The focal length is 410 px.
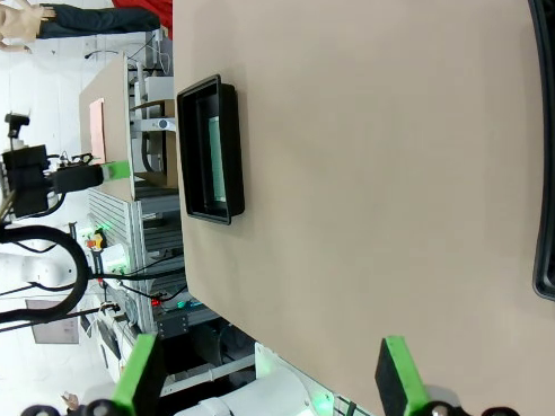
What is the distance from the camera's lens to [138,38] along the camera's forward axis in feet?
10.353

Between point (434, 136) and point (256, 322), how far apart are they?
35.7cm

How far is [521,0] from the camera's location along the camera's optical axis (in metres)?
0.210

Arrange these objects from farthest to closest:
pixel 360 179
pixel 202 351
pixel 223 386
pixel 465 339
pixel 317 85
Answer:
pixel 202 351, pixel 223 386, pixel 317 85, pixel 360 179, pixel 465 339

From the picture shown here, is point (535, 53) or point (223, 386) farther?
point (223, 386)

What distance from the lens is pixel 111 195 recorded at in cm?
177.3

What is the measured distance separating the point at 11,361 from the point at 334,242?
2909 mm

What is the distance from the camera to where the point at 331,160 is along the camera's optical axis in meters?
0.383

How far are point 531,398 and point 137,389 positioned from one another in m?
0.275

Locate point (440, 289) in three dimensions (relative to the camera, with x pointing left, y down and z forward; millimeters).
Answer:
(-130, 63, 297)

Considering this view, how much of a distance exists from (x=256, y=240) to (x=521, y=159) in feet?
1.114

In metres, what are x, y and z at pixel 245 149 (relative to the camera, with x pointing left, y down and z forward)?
(0.040, -0.074, 0.502)

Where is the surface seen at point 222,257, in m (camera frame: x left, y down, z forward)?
(0.081, 0.073, 0.587)

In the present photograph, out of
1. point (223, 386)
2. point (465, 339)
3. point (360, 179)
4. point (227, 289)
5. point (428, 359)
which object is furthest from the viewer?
point (223, 386)

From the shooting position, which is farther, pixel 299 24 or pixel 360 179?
pixel 299 24

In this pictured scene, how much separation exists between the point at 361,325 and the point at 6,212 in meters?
0.430

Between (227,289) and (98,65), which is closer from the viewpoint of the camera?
(227,289)

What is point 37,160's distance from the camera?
448 mm

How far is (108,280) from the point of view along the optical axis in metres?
1.584

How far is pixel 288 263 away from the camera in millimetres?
458

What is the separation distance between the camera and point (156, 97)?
206.4cm

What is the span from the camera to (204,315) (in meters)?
1.816

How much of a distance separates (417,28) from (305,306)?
1.009 feet
